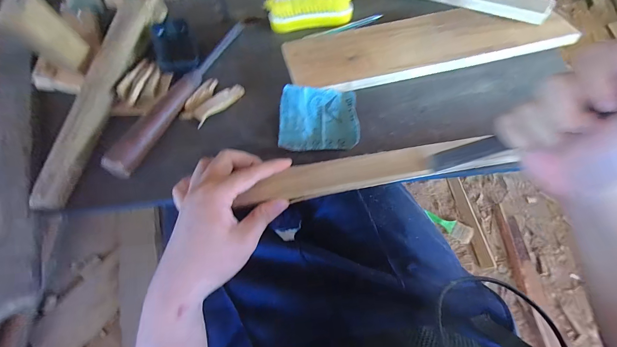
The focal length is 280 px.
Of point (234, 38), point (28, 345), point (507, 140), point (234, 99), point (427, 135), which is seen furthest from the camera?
point (28, 345)

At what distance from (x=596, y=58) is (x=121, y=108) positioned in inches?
17.76

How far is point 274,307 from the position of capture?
362 mm

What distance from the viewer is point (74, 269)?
3.076 feet

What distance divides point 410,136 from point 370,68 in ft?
0.368

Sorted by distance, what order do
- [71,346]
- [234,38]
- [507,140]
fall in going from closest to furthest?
[507,140] < [234,38] < [71,346]

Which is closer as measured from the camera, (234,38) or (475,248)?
(234,38)

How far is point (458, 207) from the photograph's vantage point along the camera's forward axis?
1042 millimetres

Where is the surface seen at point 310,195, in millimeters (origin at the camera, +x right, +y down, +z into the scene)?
(2, 23, 297)

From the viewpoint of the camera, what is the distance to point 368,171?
30.2 centimetres

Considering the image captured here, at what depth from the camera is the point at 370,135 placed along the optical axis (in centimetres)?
33.5

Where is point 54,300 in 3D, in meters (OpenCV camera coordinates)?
(-0.771, 0.386, 0.858)

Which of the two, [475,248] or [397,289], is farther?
[475,248]

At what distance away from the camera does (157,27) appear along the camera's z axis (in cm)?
41.9

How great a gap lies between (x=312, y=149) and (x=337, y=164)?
3.7 cm

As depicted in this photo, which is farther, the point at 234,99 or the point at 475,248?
the point at 475,248

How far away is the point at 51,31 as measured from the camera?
12.66 inches

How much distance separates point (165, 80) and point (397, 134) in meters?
0.308

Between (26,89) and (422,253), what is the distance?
1.829 feet

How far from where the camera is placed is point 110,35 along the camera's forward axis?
0.387 meters

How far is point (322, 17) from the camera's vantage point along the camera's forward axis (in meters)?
0.427

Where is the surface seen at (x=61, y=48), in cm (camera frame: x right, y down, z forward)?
(-29.1, -14.7, 33.3)

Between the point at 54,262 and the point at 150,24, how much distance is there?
86.1 centimetres
